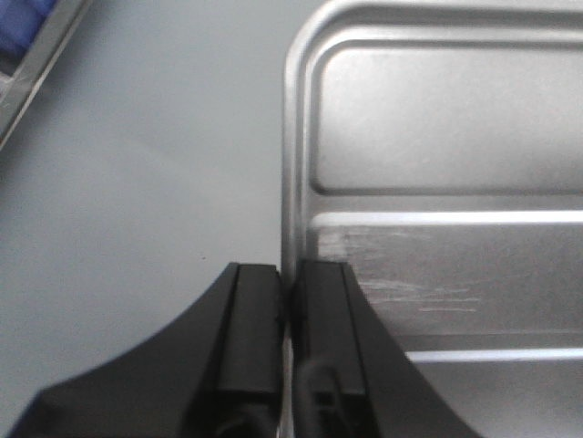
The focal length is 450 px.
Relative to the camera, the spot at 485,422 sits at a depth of 14.0 cm.
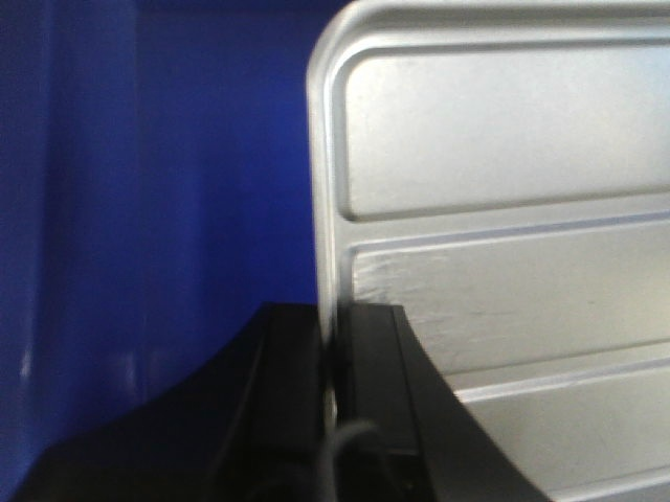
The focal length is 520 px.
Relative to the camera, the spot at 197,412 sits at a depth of 6.8 cm.
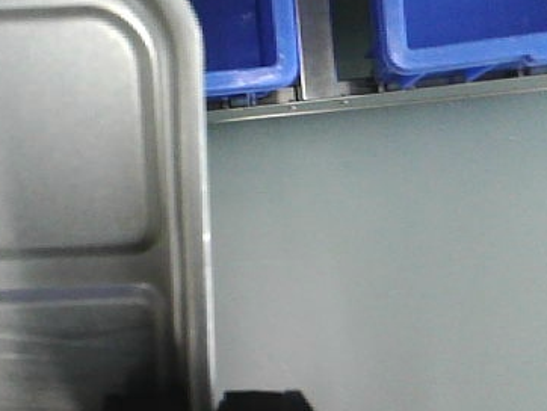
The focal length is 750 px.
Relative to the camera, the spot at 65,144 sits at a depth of 11.7 cm.
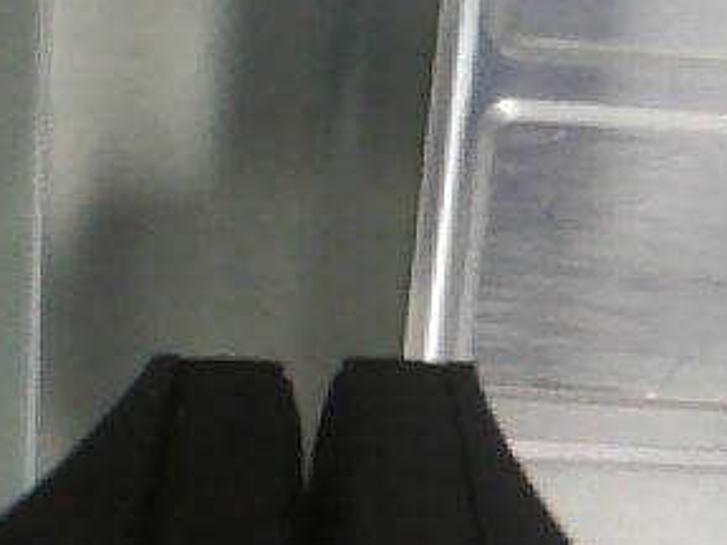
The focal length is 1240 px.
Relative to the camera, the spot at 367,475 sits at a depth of 9.5 cm.
